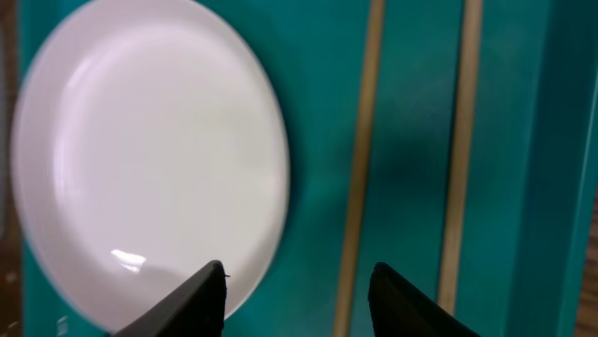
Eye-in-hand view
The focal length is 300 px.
1. does the teal tray @ 410,94 sit closer to the lens than the large white plate @ 149,160 does
A. No
B. Yes
B. Yes
2. How far from the camera would you say the chopsticks @ 360,160 is?
A. 14.1 cm
B. 29.0 cm
A. 14.1 cm
3. Compute the depth of the surface at 27,181 in camera coordinates.
A. 19.2 cm
B. 8.9 cm
C. 4.1 cm
A. 19.2 cm
4. Depth of the surface at 271,149 from the viewer?
A. 14.8 cm
B. 7.9 cm
A. 14.8 cm
5. How far is the surface at 354,214 from me, looking through this camera?
A. 14.4 cm
B. 29.0 cm
A. 14.4 cm
6. The surface at 374,244 nearer to the lens than the surface at 450,318?
A. Yes
B. No
B. No
7. From where this photo was taken, how far away is the surface at 575,139?
A. 20.9 cm
B. 5.4 cm
C. 10.6 cm
C. 10.6 cm
8. How much distance separates the camera from the surface at 556,301?
A. 11.1 cm
B. 23.1 cm
A. 11.1 cm
